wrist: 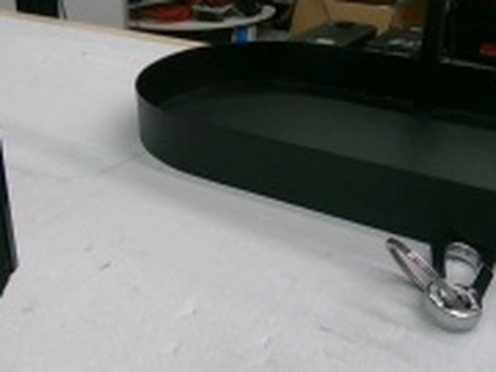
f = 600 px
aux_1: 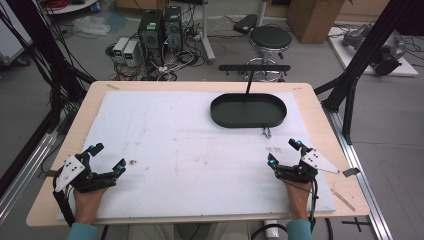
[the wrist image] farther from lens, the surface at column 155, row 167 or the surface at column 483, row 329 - the surface at column 155, row 167
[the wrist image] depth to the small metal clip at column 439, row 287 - 20.8 centimeters
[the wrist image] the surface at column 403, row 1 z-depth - 250.4 centimeters
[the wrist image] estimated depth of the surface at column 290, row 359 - 18.9 centimeters
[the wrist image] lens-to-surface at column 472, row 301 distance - 20.6 centimeters
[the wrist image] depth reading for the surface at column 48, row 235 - 24.8 centimeters
